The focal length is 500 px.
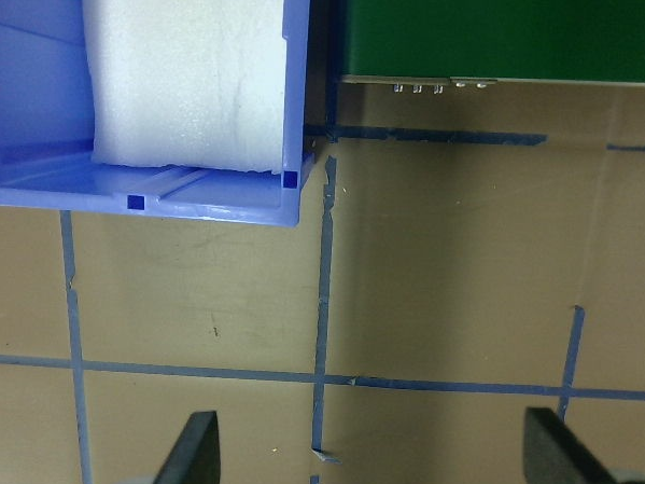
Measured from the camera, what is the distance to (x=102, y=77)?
39.1 cm

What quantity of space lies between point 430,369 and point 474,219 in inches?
5.99

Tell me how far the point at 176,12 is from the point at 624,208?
0.408 m

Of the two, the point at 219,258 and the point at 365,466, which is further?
the point at 365,466

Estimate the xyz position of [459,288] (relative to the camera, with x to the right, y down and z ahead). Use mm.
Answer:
(127, 43, 460)

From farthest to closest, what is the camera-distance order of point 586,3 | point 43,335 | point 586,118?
point 43,335, point 586,118, point 586,3

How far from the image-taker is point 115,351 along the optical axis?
0.492 metres

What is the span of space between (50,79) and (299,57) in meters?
0.191

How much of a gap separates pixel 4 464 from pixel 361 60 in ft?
1.793

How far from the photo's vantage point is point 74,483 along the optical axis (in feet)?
1.754

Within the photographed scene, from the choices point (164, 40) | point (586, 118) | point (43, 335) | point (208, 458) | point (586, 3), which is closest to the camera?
point (208, 458)

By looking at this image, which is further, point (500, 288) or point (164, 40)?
point (500, 288)

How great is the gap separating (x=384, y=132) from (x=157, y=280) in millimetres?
250

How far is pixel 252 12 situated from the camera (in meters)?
0.377

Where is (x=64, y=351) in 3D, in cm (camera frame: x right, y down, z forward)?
(-25.4, 10.8, 49.4)

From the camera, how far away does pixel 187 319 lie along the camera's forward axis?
480 millimetres

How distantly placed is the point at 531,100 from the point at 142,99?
318mm

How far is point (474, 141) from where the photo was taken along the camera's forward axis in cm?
42.5

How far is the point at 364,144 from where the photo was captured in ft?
1.411

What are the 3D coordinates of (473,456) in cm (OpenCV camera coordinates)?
(15.4, 21.8, 50.6)

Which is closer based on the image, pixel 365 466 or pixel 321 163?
pixel 321 163

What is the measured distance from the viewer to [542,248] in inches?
17.62

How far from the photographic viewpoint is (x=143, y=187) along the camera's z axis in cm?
33.2
